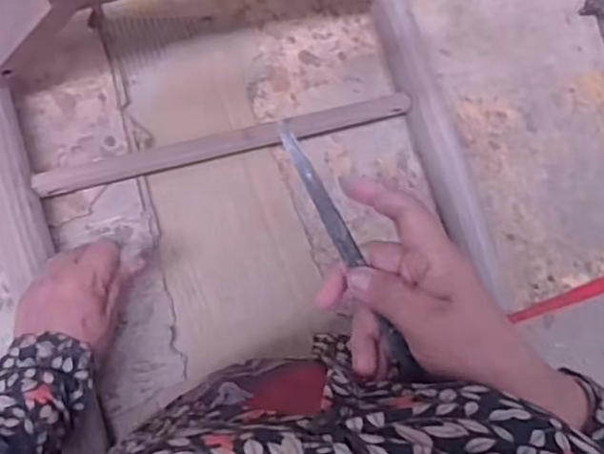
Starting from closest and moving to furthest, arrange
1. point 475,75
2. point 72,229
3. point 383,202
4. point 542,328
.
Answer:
1. point 383,202
2. point 72,229
3. point 475,75
4. point 542,328

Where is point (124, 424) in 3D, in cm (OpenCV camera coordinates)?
(-15.3, 17.0, 54.1)

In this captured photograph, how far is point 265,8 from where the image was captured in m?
0.68

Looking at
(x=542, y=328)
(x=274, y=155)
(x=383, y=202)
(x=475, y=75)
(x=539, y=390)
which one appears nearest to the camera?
(x=539, y=390)

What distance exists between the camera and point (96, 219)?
1.860 feet

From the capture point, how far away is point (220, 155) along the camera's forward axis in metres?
0.61

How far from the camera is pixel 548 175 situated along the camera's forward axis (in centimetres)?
72.3

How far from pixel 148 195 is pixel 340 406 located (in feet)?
1.14

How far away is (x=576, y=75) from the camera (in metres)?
0.76

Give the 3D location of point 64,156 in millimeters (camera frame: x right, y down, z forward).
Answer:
(-217, -64, 572)

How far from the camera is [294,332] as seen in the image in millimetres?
602

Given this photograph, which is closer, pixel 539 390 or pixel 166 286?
pixel 539 390

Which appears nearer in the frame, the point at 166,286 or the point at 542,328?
the point at 166,286

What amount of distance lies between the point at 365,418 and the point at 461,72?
0.54 metres

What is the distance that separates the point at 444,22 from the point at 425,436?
58.5 centimetres

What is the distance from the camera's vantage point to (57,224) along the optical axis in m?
0.56

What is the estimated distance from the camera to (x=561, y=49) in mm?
770

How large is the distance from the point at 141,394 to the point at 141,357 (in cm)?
3.2

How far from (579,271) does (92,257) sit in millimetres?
515

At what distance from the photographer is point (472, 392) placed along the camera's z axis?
0.29 meters

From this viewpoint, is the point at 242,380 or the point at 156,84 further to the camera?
the point at 156,84

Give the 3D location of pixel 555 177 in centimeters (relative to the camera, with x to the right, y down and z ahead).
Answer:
(29.3, -5.7, 72.6)

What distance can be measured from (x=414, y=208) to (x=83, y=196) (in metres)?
0.33
